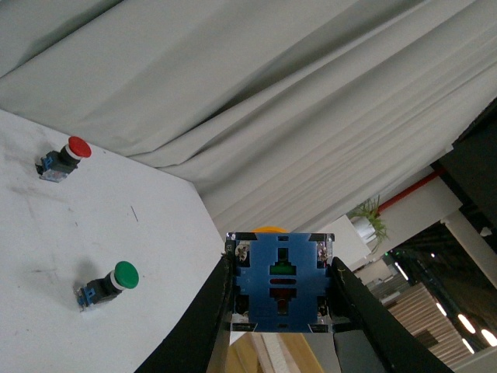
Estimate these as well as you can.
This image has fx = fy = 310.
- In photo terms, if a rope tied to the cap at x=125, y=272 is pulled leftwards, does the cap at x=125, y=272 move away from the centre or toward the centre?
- Away from the centre
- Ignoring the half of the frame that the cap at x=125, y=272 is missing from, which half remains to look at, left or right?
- Left
